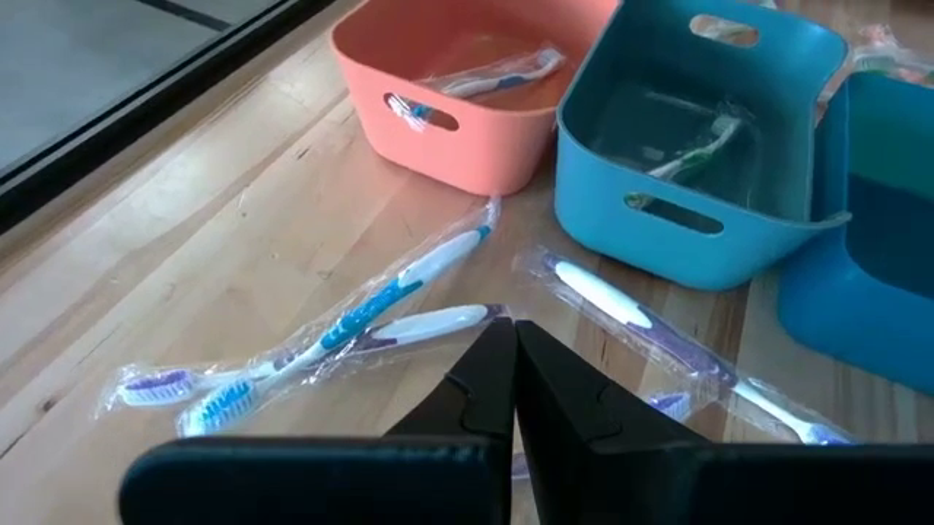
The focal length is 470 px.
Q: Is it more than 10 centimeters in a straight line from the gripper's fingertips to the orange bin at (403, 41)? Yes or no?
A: Yes.
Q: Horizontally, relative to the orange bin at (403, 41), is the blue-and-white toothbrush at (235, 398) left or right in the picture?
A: Left.
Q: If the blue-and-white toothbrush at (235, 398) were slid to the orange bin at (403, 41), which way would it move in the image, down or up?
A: Up.
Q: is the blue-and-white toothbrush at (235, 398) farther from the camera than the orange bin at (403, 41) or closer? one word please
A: Closer.
